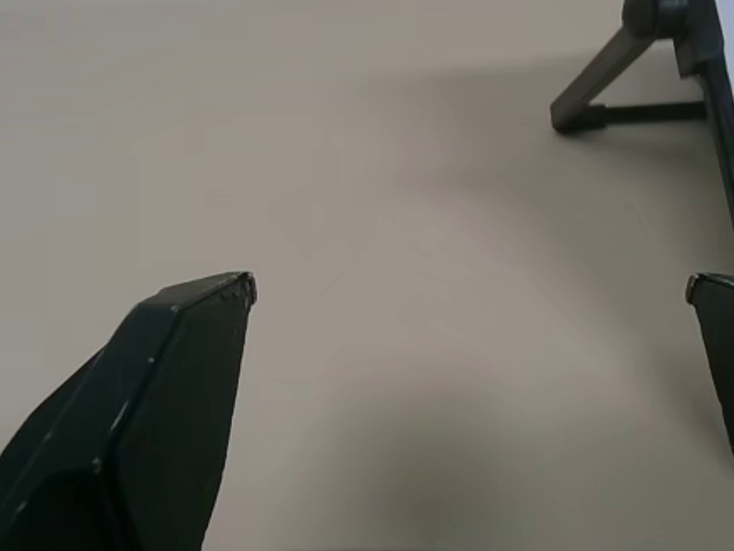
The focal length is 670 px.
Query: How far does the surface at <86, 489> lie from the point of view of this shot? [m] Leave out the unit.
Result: 0.061
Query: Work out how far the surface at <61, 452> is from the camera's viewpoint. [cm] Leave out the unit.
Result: 6.2
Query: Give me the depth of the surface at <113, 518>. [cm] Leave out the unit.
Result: 6.3
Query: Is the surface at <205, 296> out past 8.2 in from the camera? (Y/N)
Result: N
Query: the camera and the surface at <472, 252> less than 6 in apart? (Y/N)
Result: N
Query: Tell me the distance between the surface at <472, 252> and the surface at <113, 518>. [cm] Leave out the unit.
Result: 17.6
